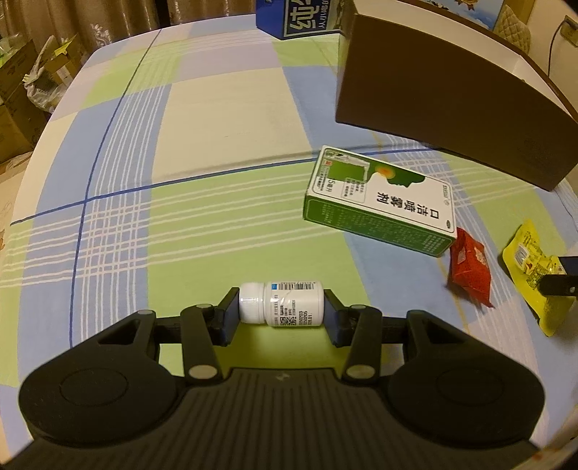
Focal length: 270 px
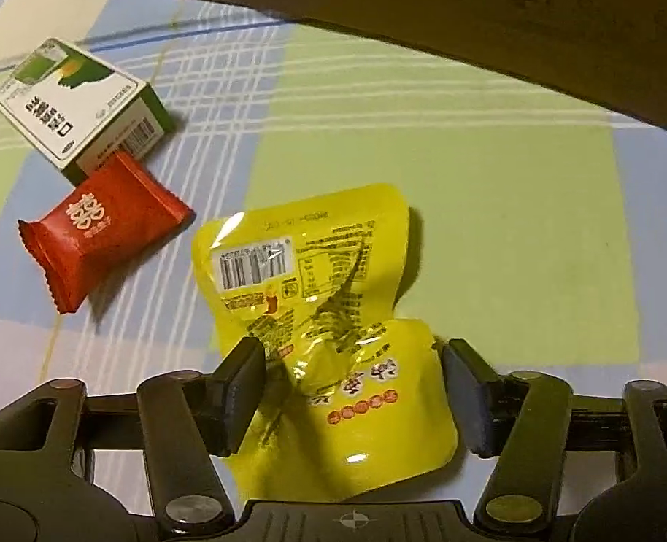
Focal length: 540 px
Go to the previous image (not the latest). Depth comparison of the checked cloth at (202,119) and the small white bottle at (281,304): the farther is the checked cloth.
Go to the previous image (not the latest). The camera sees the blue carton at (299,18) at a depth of 33.8 cm.
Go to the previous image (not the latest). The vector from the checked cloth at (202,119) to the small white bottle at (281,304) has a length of 21.0 cm.
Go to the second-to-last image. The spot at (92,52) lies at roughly 99.3 cm from the camera.
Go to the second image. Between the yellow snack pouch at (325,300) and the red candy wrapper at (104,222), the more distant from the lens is the red candy wrapper.
